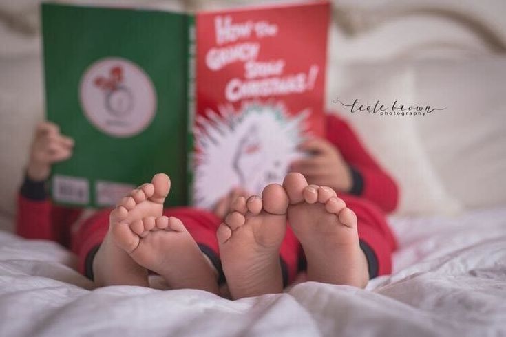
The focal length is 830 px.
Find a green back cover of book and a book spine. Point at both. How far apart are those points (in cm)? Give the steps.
Green back cover of book: pixel (117, 100), depth ~ 117.2 cm
Book spine: pixel (191, 104), depth ~ 116.1 cm
Offset in the image plane ~ 10.6 cm
Depth offset = 117.2 - 116.1 = 1.1 cm
Distance = sqrt(offset in the image plane**2 + depth offset**2) = sqrt(10.6**2 + 1.1**2) = 10.7 cm
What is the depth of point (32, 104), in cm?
140.5
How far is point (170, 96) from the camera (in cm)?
116.4
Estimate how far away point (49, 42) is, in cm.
117.2
